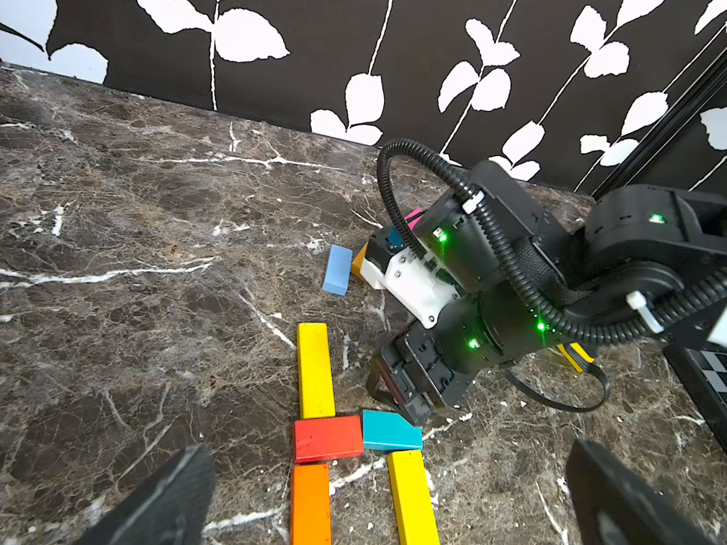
Prompt: Aligning with the orange block at (312, 508). Lateral correction? Vertical correction? A rough figure will do. Say it as you would aloud.
Response: left: six centimetres, down: twenty-one centimetres

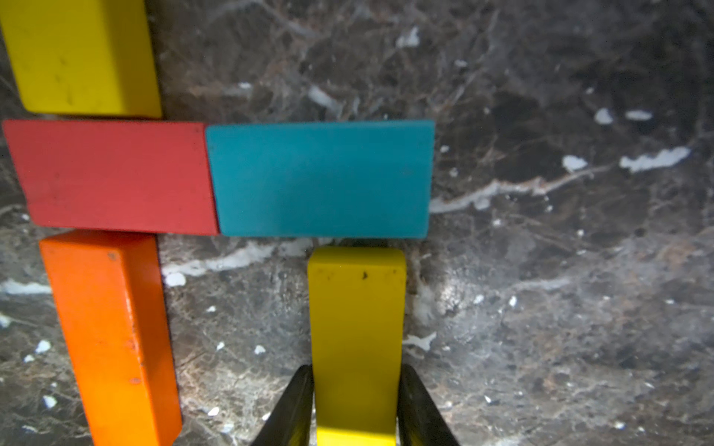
Prompt: Aligning with the teal block at (318, 178). Lateral correction? Vertical correction? A rough figure will do. Say it as you would aloud.
Response: left: one centimetre, up: seven centimetres

